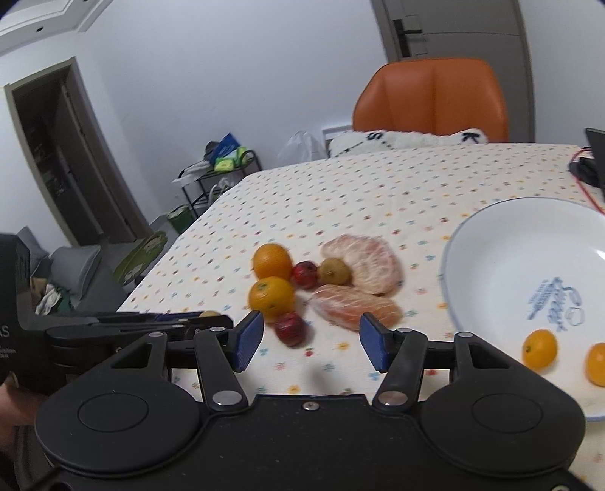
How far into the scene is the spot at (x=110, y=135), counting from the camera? 198.2 cm.
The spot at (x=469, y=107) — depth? 58.2 cm.
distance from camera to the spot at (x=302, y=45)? 136.1 cm.
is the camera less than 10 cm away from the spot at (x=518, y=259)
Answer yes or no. No.
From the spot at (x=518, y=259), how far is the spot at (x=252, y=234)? 30.9 cm.
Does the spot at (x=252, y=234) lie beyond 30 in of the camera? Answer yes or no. No.
